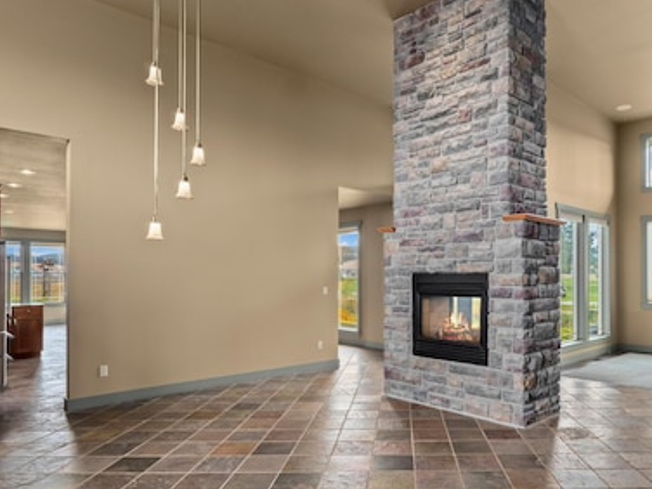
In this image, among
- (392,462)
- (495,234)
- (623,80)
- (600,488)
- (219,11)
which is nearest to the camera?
(600,488)

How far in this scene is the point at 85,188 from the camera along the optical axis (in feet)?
16.6

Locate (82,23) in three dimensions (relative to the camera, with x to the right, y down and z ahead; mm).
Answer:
(-2208, -2068, 5077)

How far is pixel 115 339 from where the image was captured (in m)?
5.12

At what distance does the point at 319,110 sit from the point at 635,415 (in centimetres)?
512

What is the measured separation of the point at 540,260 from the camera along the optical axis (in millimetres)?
3862

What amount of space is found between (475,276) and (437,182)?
3.16 ft

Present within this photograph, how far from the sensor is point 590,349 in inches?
273

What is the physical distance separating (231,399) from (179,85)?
3350 mm

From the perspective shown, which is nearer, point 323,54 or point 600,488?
point 600,488

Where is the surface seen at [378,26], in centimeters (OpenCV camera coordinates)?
(58, -227, 505)

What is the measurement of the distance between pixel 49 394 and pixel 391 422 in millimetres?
3815

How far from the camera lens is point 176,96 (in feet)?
18.4

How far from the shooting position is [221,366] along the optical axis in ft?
18.6

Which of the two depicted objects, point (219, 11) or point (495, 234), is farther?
point (219, 11)

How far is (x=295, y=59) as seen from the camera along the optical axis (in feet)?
19.8

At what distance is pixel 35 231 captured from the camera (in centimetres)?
1431

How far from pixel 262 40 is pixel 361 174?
7.20ft

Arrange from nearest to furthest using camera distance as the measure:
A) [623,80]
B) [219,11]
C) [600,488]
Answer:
[600,488], [219,11], [623,80]

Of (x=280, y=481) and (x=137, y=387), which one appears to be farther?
(x=137, y=387)

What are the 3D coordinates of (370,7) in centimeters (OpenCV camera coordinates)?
(45, -228, 470)

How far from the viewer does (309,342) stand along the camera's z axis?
6339mm

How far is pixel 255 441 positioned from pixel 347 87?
4824mm
